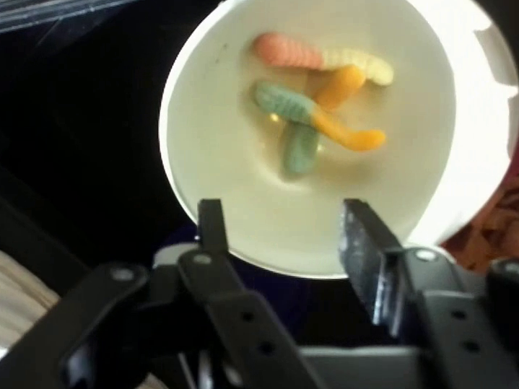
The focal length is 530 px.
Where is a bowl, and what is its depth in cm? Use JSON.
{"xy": [221, 161], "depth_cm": 20.0}
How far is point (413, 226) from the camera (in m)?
0.20
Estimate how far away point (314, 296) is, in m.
0.29
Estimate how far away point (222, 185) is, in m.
0.20
